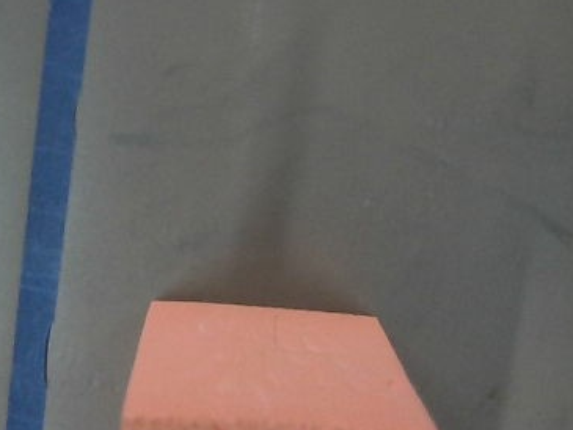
Query: For the log: distance between the point at <131, 240> and the point at <27, 325>? Report lengths in inches.
Result: Straight-line distance, the point at <131, 240> to the point at <27, 325>: 1.4 in.
Query: Need depth of the point at <27, 325> from the camera. Report lengths in inches.
Result: The depth of the point at <27, 325> is 7.4 in.
Query: The point at <515, 264> to the point at <375, 0>, how far? Report lengths in inches.
Result: Measured point to point, the point at <515, 264> and the point at <375, 0> are 3.0 in apart.
Query: How far into the scene is the point at <14, 339>, counting from the camera? Report lengths in inches.
Result: The point at <14, 339> has a depth from the camera of 7.5 in.
Query: Tell me the distance from the viewpoint to the point at <515, 264>. Report lengths in inches.
Result: As far as I can tell, the point at <515, 264> is 7.6 in from the camera.
Query: Depth reading at the point at <131, 240>? Report lengths in inches.
Result: The depth of the point at <131, 240> is 7.3 in.
Query: Looking at this photo, what's the depth of the point at <291, 306>? Report lengths in inches.
Result: The distance between the lens and the point at <291, 306> is 7.6 in.
Query: depth from camera for the point at <297, 30>
Report lengths in inches.
Result: Looking through the camera, the point at <297, 30> is about 7.0 in away.
